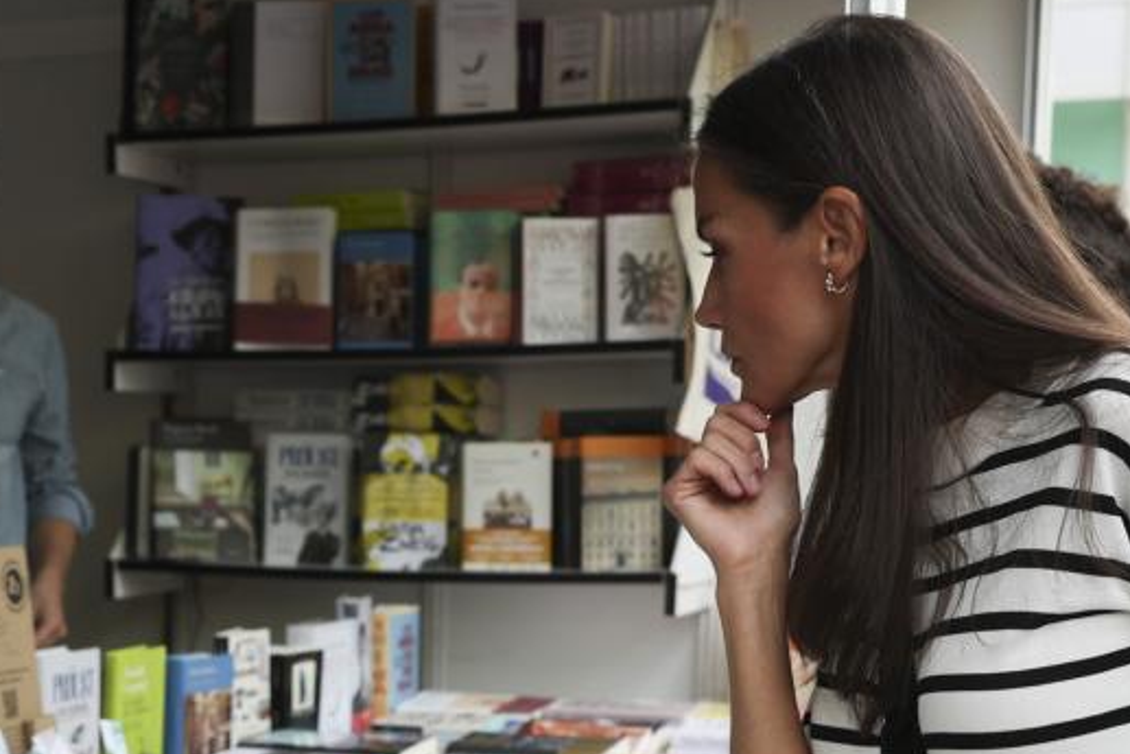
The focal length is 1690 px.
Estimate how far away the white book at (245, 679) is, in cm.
294.1
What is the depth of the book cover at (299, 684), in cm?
303.9
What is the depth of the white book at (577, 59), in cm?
385.2
